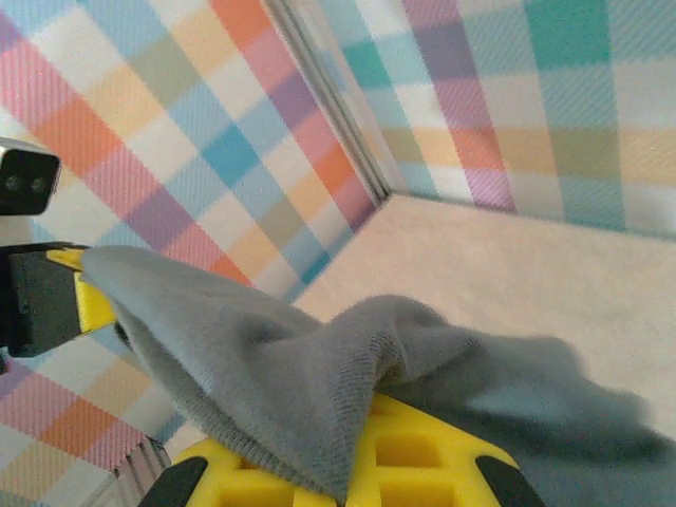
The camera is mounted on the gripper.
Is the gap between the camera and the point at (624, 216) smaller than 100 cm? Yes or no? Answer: Yes
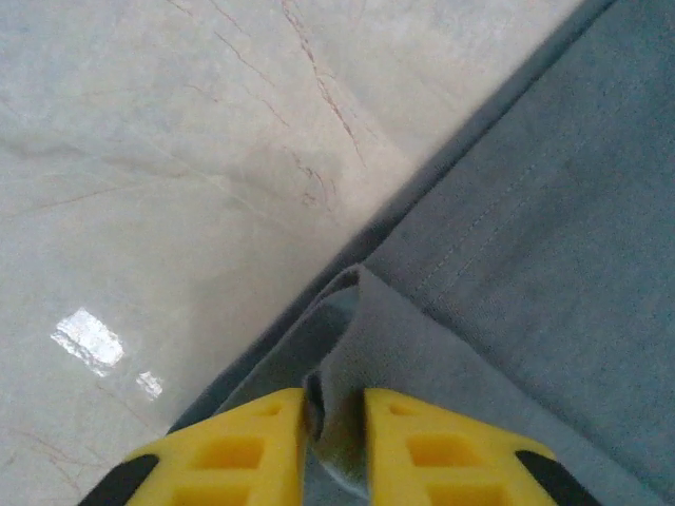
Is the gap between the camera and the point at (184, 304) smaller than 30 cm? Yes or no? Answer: Yes
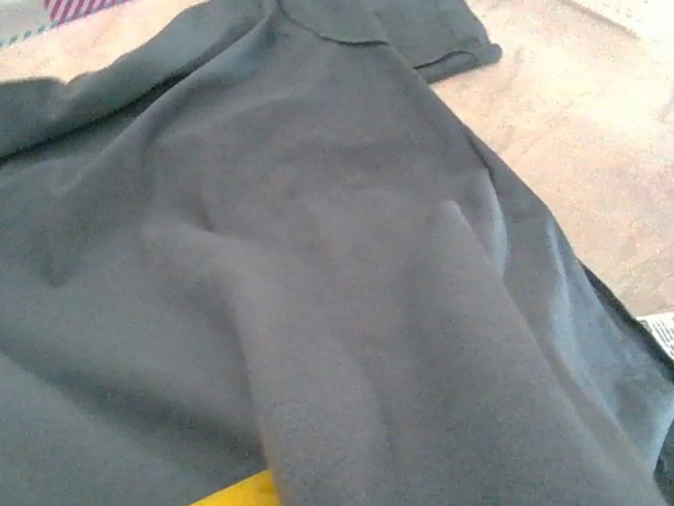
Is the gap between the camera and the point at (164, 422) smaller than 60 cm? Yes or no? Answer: Yes
